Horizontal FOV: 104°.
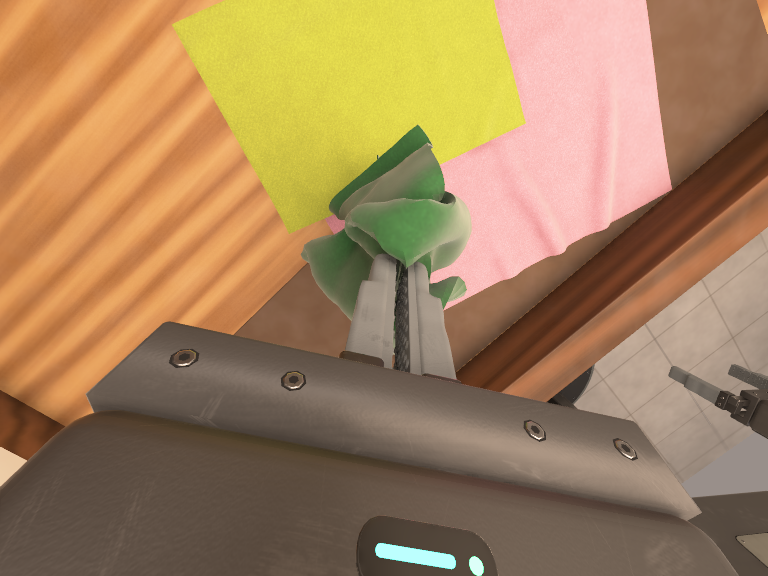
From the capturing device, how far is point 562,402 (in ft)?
3.34

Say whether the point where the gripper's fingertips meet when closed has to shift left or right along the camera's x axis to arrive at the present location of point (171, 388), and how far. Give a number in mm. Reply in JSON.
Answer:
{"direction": "left", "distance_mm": 43}

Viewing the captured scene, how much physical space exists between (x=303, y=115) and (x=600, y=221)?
1.362 ft

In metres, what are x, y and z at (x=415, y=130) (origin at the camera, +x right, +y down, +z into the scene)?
(0.025, -0.125, 0.237)

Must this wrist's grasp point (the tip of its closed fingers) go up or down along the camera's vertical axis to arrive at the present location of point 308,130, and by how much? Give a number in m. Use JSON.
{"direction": "up", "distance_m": 0.178}

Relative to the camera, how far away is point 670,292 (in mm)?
368

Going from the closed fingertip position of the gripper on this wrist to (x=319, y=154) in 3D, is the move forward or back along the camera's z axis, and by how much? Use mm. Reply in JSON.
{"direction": "forward", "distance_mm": 206}

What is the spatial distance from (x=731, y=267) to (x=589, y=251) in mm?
1542

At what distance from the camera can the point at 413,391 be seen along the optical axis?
0.06 metres

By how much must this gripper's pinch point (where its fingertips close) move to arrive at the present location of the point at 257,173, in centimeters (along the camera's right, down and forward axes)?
(-15.8, -13.0, 20.5)

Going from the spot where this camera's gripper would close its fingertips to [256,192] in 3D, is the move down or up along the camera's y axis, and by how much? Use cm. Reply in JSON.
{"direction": "up", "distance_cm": 11.0}

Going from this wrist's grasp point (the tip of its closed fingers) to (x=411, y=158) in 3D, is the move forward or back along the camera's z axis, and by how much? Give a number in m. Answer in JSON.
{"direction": "forward", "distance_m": 0.031}

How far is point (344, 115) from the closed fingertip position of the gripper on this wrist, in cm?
28.3

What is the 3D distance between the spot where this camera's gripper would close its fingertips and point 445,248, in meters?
0.05

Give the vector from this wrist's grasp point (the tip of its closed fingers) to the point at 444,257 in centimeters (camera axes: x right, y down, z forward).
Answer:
(3.3, -1.3, 4.3)

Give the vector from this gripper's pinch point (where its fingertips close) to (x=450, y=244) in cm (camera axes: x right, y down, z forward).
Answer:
(3.3, -1.9, 2.6)

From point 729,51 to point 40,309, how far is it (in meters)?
0.93

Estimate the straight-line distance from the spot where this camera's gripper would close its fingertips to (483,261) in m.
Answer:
0.30

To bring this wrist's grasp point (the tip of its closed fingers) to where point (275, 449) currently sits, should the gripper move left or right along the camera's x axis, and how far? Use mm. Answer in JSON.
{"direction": "left", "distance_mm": 23}

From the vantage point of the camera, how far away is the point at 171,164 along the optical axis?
34.6 centimetres
